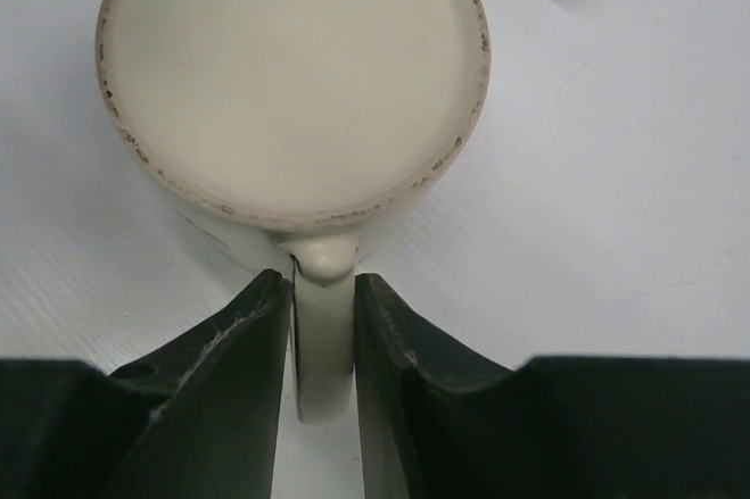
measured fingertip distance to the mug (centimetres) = 6.4
